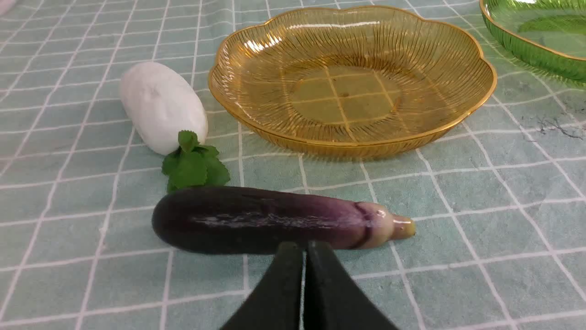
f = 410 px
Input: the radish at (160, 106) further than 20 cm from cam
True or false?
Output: True
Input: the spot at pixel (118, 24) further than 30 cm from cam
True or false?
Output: True
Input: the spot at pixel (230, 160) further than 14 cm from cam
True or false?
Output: True
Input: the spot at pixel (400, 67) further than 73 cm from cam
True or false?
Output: False
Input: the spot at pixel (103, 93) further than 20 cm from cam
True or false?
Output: True
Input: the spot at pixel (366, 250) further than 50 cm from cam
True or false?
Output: False
